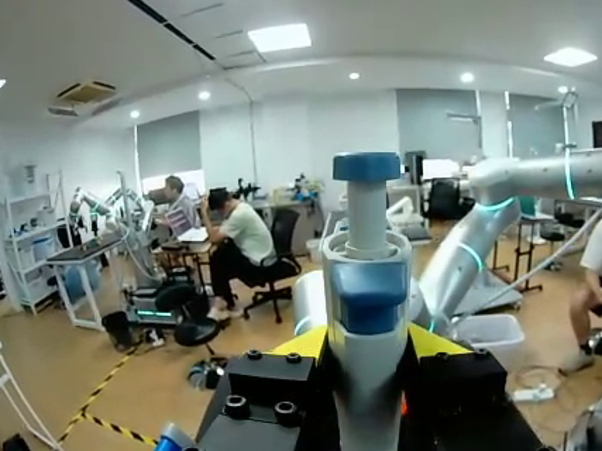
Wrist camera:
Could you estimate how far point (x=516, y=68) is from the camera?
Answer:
I'd say 299 cm.
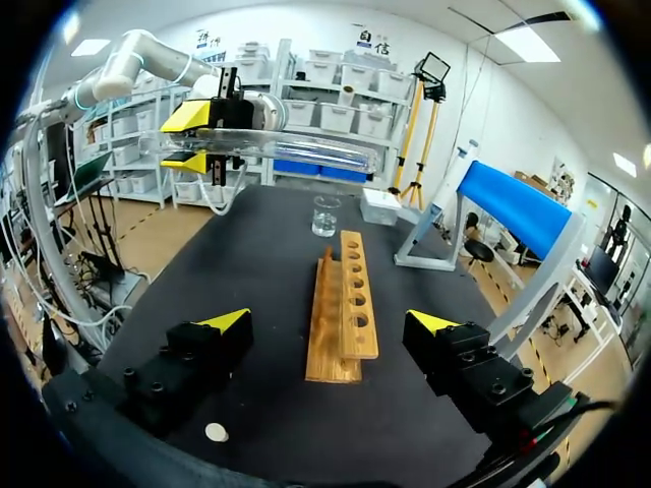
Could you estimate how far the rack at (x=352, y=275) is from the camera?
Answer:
I'd say 28 cm.
